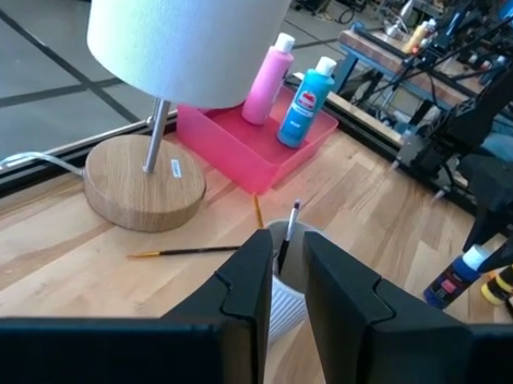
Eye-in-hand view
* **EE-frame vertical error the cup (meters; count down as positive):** 0.135
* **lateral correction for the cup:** right
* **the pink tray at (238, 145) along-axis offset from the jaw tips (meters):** 0.382
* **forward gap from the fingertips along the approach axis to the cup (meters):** 0.138
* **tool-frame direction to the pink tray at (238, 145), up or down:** down
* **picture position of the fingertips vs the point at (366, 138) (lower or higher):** lower
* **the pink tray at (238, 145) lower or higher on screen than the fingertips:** higher
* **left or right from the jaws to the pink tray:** left
